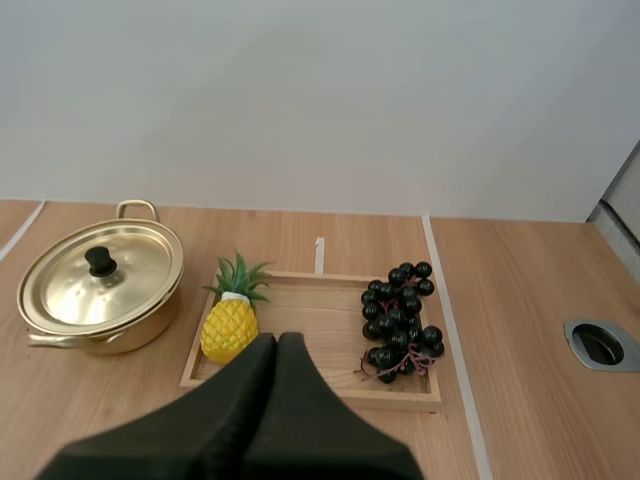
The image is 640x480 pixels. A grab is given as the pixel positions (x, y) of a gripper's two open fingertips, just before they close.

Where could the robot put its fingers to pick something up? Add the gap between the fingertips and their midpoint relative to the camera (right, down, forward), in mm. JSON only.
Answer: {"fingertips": [[355, 305], [431, 311]], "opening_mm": 89, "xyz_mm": [82, 76, 453]}

